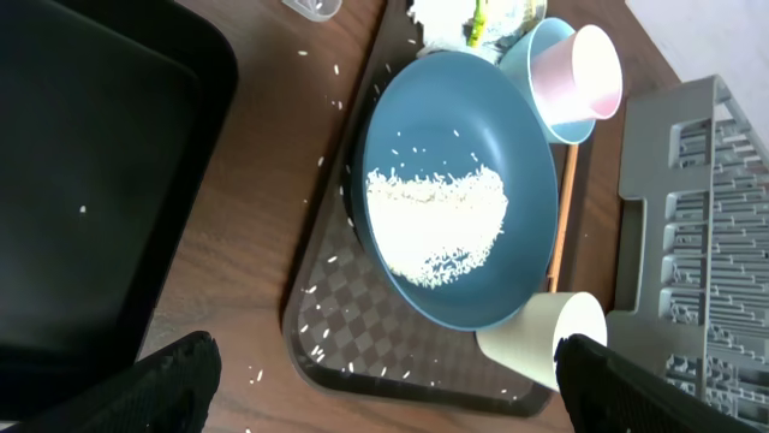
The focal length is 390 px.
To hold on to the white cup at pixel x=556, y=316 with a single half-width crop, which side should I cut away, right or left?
Left.
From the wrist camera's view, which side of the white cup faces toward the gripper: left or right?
Left.
